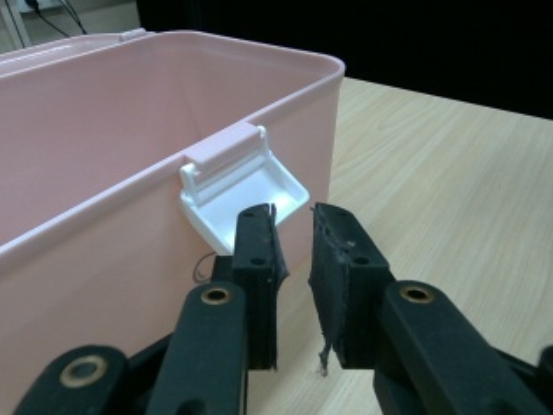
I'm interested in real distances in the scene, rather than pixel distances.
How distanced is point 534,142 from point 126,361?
1.509 ft

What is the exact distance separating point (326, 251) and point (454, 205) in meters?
0.268

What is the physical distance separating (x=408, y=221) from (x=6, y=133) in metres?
0.284

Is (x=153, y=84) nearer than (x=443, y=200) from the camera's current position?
Yes

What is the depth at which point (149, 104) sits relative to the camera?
29.0cm

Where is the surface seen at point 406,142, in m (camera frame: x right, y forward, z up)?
(0.137, 0.406, 0.068)

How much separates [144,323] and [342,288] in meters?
0.107

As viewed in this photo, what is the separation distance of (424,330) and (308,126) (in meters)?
0.147

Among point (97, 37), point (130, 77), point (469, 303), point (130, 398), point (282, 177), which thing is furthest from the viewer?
point (97, 37)

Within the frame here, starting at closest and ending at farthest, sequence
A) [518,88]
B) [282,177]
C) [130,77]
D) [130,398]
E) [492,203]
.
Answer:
[130,398] < [282,177] < [130,77] < [492,203] < [518,88]

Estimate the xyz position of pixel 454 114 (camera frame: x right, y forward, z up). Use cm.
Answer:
(21.1, 45.9, 11.0)

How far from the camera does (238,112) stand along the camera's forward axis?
0.945 feet

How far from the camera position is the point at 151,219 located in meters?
0.134

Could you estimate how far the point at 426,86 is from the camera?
0.989 m

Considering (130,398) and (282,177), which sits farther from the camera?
(282,177)

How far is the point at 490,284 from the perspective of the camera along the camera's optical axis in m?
0.253

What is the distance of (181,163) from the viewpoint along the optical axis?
0.438 ft

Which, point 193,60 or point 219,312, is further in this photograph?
point 193,60

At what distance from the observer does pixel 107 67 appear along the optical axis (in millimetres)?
253

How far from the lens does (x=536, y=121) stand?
441mm

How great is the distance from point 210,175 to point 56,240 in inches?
2.16

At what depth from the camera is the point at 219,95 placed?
29.2 centimetres

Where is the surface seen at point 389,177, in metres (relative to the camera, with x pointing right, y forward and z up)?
(0.104, 0.354, 0.027)
